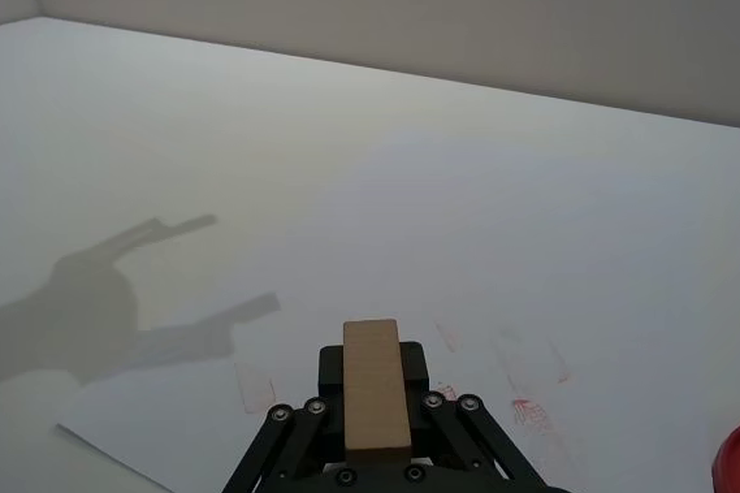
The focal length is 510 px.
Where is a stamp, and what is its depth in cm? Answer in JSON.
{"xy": [375, 386], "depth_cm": 14.6}
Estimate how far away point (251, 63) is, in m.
0.535
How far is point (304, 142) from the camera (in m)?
0.372
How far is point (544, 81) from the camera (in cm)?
45.2
